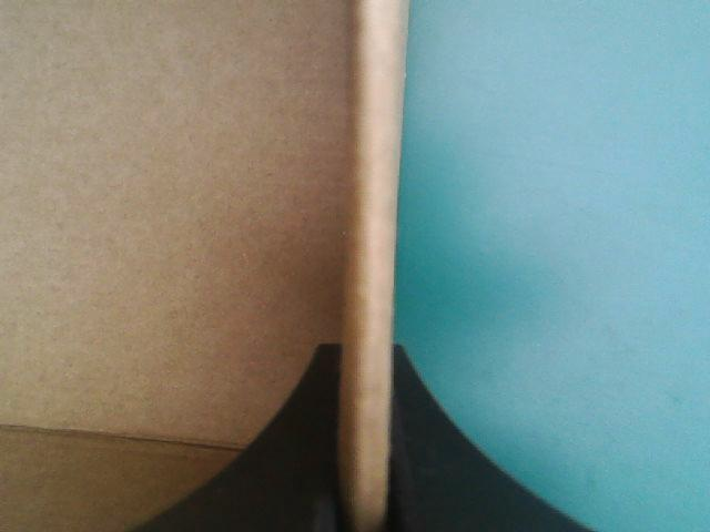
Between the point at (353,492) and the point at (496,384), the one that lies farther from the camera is the point at (496,384).
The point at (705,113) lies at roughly 0.15 meters from the camera.
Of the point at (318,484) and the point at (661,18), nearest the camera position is the point at (318,484).
